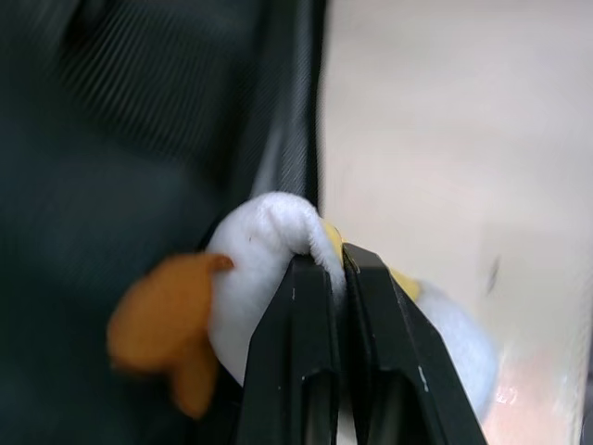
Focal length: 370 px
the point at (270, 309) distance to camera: 0.070 m
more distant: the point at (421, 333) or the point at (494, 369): the point at (494, 369)
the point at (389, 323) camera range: 0.064 m
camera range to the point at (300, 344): 0.061 m
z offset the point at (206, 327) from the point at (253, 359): 0.031 m
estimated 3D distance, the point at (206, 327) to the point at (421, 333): 0.053 m
